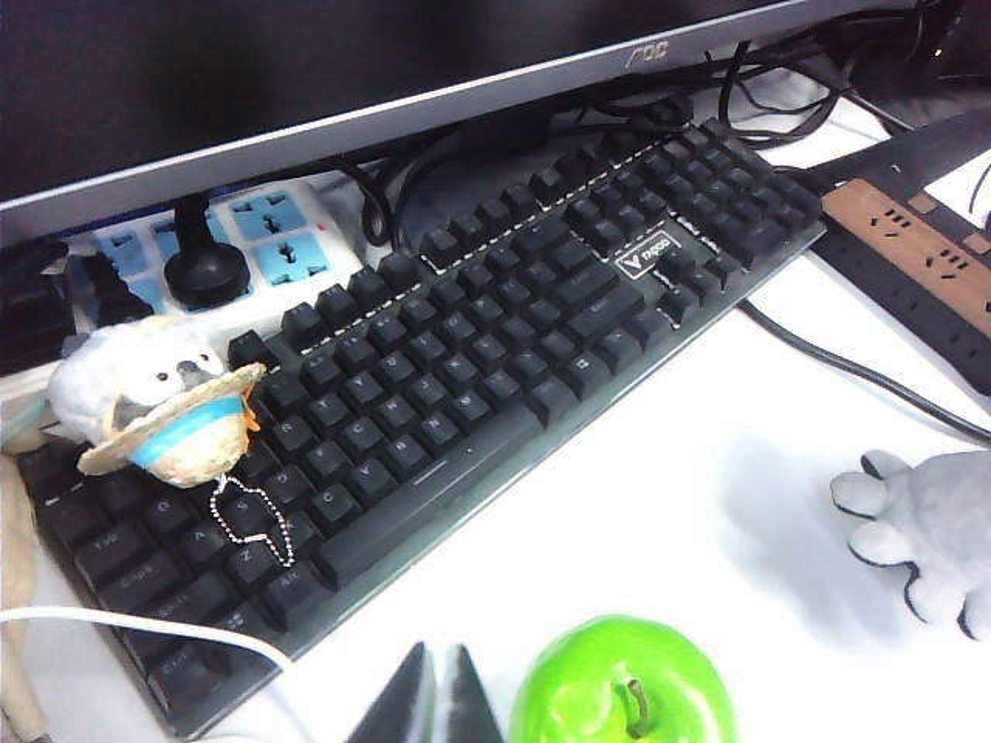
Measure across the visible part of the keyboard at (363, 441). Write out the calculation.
Physical size ~ 43.4 cm
Edges: (83, 598), (809, 192)
Size in the image = sqrt((809 - 83)**2 + (598 - 192)**2) = 832 px
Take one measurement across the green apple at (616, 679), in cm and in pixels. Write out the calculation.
Physical size ~ 6.4 cm
Edges: (527, 679), (719, 679)
Size in the image = 719 - 527 = 192 px
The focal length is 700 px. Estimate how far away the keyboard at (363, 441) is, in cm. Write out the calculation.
Distance = focal length * physical size / size in the image = 700 * 43.4 / 832 = 36.5 cm
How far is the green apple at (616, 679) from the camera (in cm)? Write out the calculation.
Distance = focal length * physical size / size in the image = 700 * 6.4 / 192 = 23.3 cm
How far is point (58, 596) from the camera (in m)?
0.30
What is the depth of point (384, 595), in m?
0.31
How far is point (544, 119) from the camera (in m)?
0.45
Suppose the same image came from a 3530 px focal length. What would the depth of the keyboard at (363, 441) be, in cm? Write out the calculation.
Distance = focal length * physical size / size in the image = 3530 * 43.4 / 832 = 184.1 cm
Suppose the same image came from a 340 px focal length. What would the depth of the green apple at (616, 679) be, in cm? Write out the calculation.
Distance = focal length * physical size / size in the image = 340 * 6.4 / 192 = 11.3 cm
